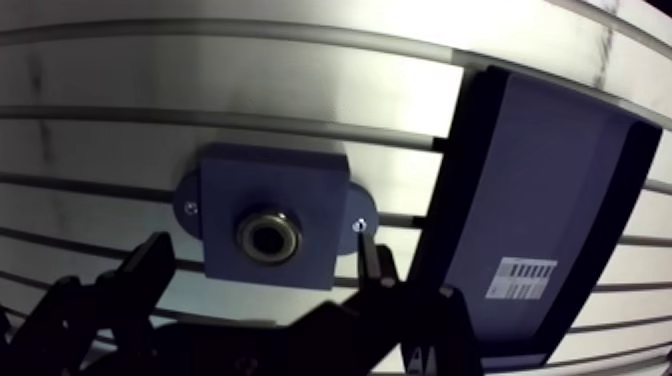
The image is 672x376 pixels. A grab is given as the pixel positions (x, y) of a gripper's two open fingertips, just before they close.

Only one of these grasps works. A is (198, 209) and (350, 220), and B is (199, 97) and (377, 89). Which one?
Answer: A

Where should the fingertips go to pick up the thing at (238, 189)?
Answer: [[195, 206], [352, 222]]

